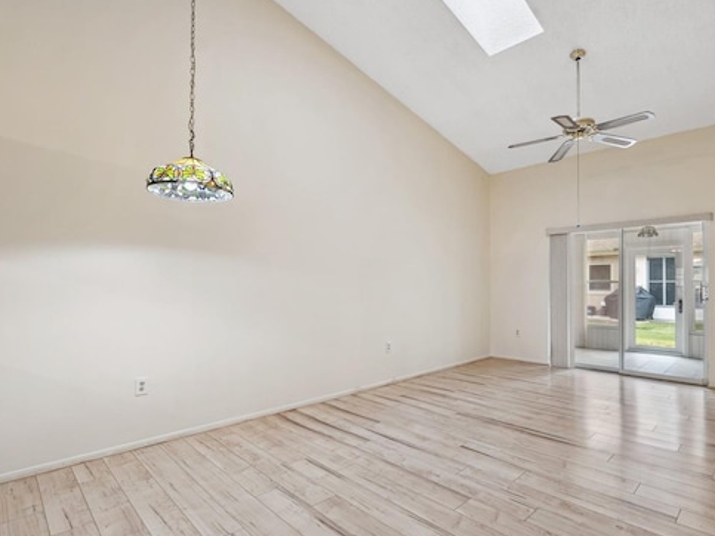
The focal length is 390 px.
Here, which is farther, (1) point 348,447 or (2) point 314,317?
(2) point 314,317

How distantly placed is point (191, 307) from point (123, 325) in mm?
520

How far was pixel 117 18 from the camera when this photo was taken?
10.7 ft

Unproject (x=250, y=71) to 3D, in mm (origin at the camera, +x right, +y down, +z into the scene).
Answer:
(-1038, -1933, 4006)

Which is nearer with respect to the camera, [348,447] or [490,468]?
[490,468]

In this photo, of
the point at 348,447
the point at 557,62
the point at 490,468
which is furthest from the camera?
the point at 557,62

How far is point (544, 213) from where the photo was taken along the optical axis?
6151 mm

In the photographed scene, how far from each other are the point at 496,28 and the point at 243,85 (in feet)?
8.65

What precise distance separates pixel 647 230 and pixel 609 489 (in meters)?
4.52

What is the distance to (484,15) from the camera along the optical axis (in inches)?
156

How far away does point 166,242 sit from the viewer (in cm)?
338

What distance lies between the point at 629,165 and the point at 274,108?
484 cm

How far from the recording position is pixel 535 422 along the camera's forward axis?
342cm

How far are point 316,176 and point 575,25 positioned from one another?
9.57 feet

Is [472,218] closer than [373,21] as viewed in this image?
No

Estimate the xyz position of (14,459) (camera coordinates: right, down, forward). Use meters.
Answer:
(-2.32, 1.31, 2.71)

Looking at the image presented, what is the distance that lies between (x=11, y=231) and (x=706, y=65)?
618 cm

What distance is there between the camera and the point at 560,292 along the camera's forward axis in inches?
233

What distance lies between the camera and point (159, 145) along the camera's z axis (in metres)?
3.41

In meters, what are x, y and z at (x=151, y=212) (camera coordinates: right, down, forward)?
(-1.68, -0.45, 3.33)

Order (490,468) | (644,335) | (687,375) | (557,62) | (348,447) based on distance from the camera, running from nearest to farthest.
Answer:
(490,468) → (348,447) → (557,62) → (687,375) → (644,335)

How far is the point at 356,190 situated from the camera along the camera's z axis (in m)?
4.80

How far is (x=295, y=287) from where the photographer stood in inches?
164
